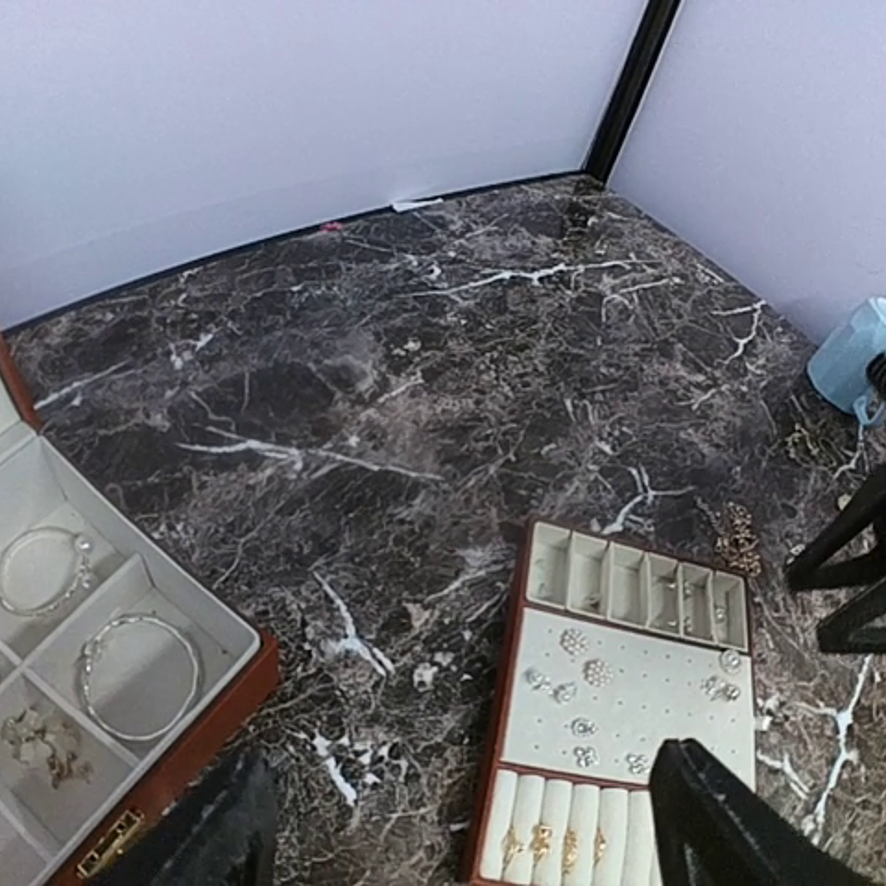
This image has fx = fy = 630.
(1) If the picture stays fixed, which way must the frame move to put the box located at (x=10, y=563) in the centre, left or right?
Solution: left
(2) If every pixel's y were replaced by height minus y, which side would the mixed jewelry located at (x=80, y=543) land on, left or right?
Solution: left
